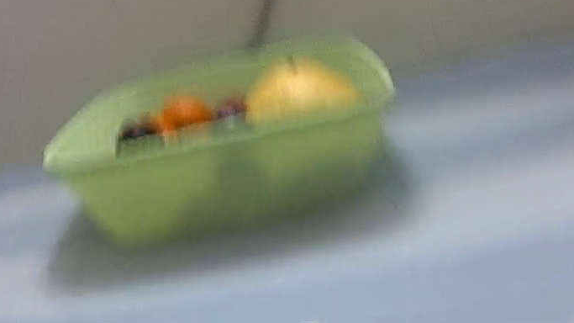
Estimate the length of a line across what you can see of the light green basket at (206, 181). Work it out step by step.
Actual size ≈ 14.7 cm
Opposite edges: (63, 179), (388, 105)
Size in pixels = √((388 - 63)² + (179 - 105)²) = 333 px
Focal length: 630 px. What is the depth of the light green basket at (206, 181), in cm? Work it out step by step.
Depth = focal length · actual size / size in pixels = 630 · 14.7 / 333 = 27.8 cm
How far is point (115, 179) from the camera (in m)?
0.28
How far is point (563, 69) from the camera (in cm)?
38.3
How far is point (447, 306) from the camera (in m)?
0.20
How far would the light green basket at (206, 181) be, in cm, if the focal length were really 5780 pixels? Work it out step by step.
Depth = focal length · actual size / size in pixels = 5780 · 14.7 / 333 = 255.2 cm
